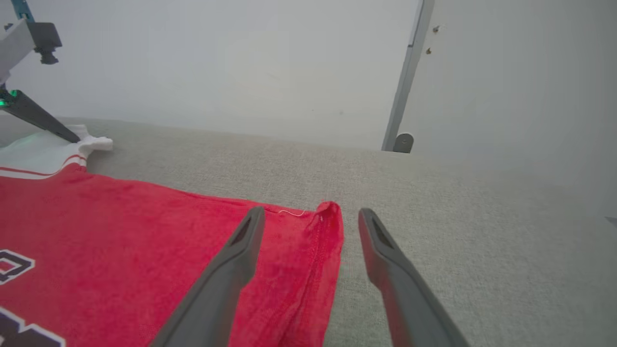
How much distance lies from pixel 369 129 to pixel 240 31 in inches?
12.88

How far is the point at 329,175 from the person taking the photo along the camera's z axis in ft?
0.85

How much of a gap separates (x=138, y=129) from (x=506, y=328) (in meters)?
0.45

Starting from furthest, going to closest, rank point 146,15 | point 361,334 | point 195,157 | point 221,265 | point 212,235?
point 146,15
point 195,157
point 212,235
point 361,334
point 221,265

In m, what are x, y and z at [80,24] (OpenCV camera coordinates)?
(-0.481, -0.313, 0.470)

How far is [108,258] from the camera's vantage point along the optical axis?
0.17m

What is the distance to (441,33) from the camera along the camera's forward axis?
0.41m

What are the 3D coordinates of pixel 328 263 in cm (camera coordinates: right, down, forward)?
(1.5, 6.5, 17.0)

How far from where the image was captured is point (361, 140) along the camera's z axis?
54.9 cm

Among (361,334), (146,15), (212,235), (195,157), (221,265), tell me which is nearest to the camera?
(221,265)

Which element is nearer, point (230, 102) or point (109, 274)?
point (109, 274)

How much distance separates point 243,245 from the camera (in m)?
0.08

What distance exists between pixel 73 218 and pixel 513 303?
0.35 meters

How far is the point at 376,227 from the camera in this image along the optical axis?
91mm

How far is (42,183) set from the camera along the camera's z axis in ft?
0.74

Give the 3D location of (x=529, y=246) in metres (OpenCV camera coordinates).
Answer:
(0.192, 0.064, 0.198)

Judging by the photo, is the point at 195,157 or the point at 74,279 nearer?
the point at 74,279

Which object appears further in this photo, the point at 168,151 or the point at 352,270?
the point at 168,151

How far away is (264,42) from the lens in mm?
448

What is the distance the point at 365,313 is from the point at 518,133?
572mm

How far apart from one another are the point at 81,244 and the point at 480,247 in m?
0.32

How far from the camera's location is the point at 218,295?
65 mm

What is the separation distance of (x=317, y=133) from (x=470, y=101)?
0.32 metres
